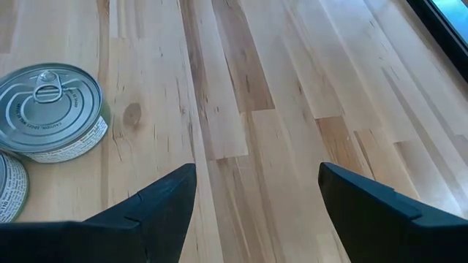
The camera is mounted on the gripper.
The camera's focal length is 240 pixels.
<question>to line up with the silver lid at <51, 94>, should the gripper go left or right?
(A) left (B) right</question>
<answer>A</answer>
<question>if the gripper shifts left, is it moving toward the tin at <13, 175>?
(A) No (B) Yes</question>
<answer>B</answer>
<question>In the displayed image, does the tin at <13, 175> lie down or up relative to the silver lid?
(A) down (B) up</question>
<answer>A</answer>
